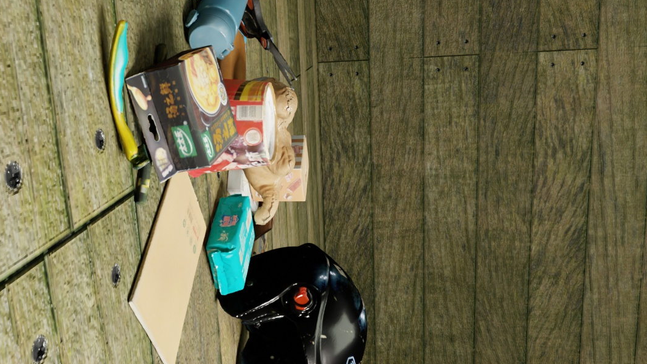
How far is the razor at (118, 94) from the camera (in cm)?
50.8
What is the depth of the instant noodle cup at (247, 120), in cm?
73.7
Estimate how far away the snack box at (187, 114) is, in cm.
60.4
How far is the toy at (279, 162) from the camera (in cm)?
87.9
